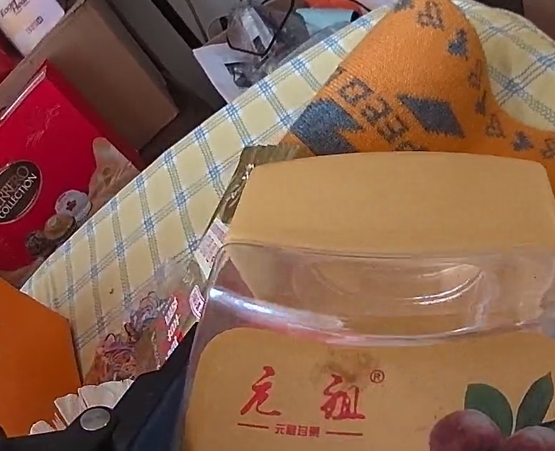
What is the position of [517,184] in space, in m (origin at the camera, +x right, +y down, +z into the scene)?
(0.058, -0.010, 0.095)

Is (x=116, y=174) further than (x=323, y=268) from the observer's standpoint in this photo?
Yes

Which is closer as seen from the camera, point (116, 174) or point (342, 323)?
point (342, 323)

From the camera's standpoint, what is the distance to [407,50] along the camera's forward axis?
6.47 inches

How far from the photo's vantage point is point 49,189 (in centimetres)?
58.8

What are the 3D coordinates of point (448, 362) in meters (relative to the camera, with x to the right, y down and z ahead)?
(0.031, 0.026, 0.075)

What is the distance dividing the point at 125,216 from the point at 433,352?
28.0 cm

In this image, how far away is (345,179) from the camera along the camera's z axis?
4.21 inches

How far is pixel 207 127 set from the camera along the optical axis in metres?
0.32

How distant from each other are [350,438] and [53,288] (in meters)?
0.32

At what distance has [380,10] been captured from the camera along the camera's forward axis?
0.987 feet

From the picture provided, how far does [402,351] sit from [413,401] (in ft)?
0.03

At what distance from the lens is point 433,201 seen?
96 mm

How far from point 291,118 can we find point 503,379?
0.775 ft

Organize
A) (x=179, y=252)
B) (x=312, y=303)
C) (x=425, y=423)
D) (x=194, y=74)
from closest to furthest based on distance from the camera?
(x=425, y=423) → (x=312, y=303) → (x=179, y=252) → (x=194, y=74)

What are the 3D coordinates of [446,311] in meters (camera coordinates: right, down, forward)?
(0.033, 0.018, 0.082)

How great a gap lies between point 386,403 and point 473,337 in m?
0.02

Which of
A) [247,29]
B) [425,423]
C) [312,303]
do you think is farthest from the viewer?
[247,29]

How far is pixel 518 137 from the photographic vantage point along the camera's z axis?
18.1 cm

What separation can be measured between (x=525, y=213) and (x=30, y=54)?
68.2 cm

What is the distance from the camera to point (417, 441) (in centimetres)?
6.8

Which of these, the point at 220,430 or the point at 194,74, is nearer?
the point at 220,430

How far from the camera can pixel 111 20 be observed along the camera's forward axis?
0.65 metres
